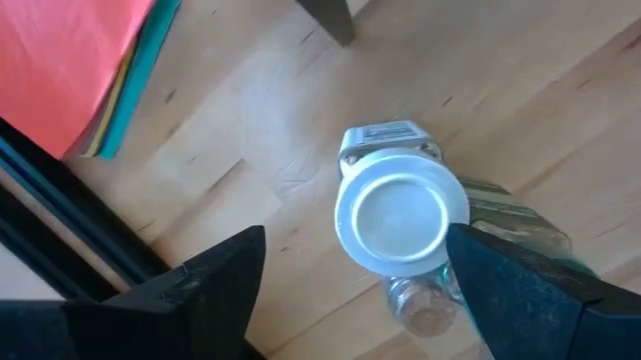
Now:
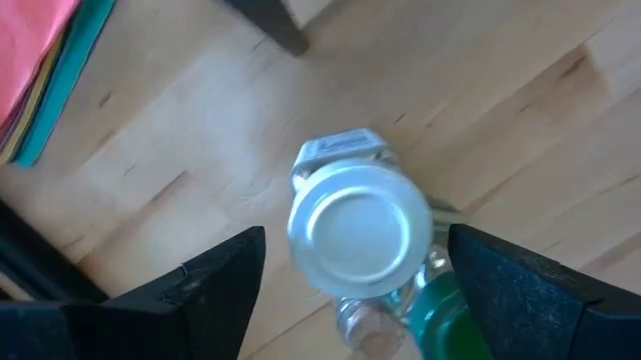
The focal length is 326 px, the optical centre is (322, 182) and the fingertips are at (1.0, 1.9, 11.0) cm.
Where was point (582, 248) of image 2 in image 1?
[635, 236]
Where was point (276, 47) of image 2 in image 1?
[325, 38]
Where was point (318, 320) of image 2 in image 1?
[369, 299]
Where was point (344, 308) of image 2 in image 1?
[394, 286]
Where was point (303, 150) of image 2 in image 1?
[348, 136]
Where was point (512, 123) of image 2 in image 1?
[567, 101]
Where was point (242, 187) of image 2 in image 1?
[294, 172]
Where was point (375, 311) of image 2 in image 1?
[425, 289]
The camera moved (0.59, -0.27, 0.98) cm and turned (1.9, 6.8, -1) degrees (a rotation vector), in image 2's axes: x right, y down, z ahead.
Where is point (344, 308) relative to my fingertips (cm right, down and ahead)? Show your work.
In image 1: (394, 286)
Lens distortion: small
Without the rotation = (394, 286) rotated by (-1.9, -6.8, 1) degrees = (353, 297)
Shift in y = 297 - 308 = -11 px
Pixels from centre = 297 - 182 = 115 px
Depth = (focal length · move down - pixels from centre · move ahead) / shift = (326 · (-0.27) - 115 · 0.98) / (-11) = (-88.02 - 112.7) / (-11) = -200.72 / (-11) = 18.2 cm
Right of the camera = (x - centre x) · depth / focal length = (344 - 322) · 18.2 / 326 = 1.2 cm
Down from the camera = (y - centre y) · depth / focal length = (308 - 182) · 18.2 / 326 = 7.0 cm
Offset = (right, down, depth) - fingertips = (1.2, 7.0, 18.2) - (1.0, 1.9, 11.0) = (0.2, 5.1, 7.2) cm
If I closed now, would that point be between the fingertips? no
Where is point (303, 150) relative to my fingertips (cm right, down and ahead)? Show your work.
In image 1: (348, 136)
Lens distortion: small
Without the rotation = (348, 136) rotated by (-1.9, -6.8, 1) degrees = (310, 147)
Shift in x = 310 - 303 = 7 px, too small to triangulate
Depth ≈ 17.6 cm
Right of the camera = (x - centre x) · depth / focal length = (303 - 322) · 17.6 / 326 = -1.0 cm
Down from the camera = (y - centre y) · depth / focal length = (150 - 182) · 17.6 / 326 = -1.7 cm
Offset = (right, down, depth) - fingertips = (-1.0, -1.7, 17.6) - (1.0, 1.9, 11.0) = (-2.0, -3.6, 6.6) cm
If I closed now, would that point be between the fingertips? no
